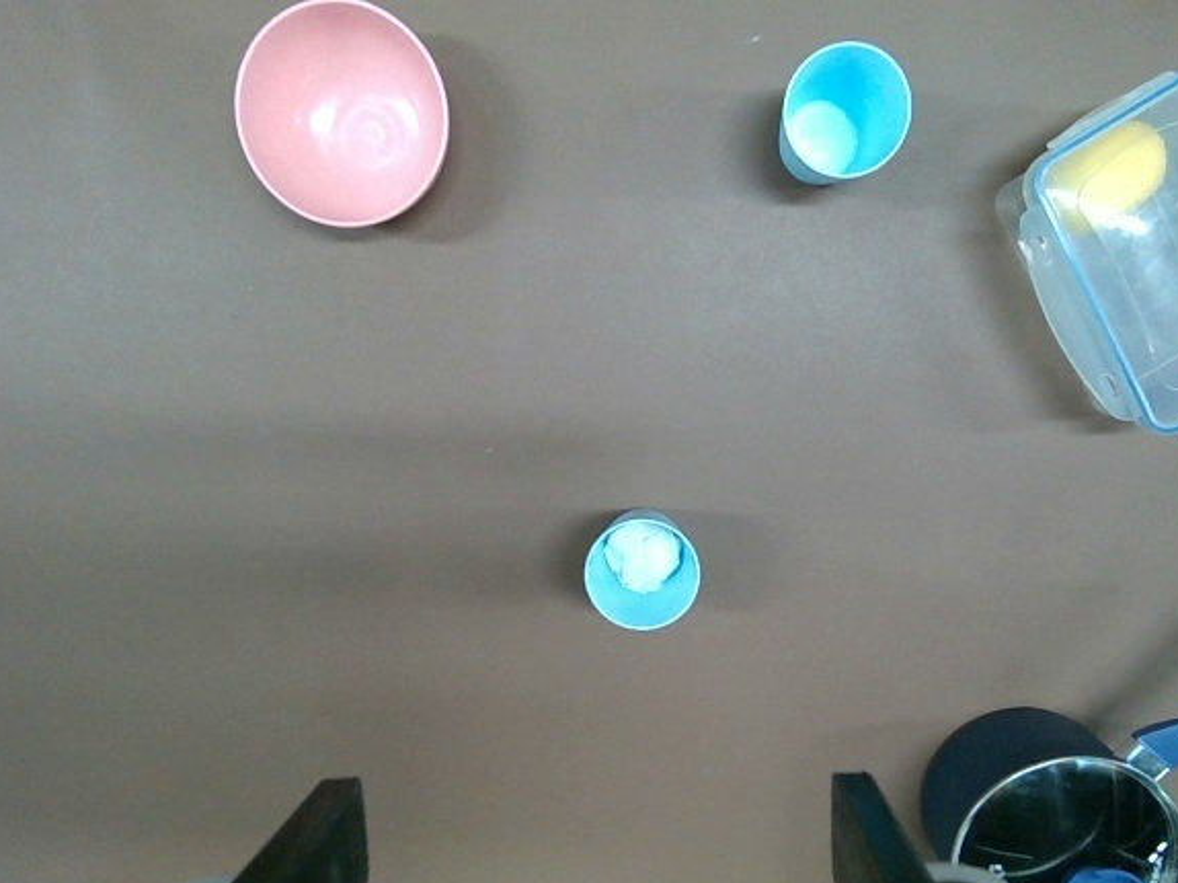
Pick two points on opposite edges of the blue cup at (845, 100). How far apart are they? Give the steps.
Real size ≈ 8.9 cm
Edge pixels: (845, 42), (845, 179)
Size in pixels = 179 - 42 = 137 px
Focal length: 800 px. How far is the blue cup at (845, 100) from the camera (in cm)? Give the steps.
Depth = focal length · real size / size in pixels = 800 · 8.9 / 137 = 52.0 cm
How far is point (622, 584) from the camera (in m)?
0.593
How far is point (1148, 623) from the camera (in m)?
0.621
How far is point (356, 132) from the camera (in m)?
0.540
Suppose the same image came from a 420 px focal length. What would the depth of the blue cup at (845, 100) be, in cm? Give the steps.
Depth = focal length · real size / size in pixels = 420 · 8.9 / 137 = 27.3 cm
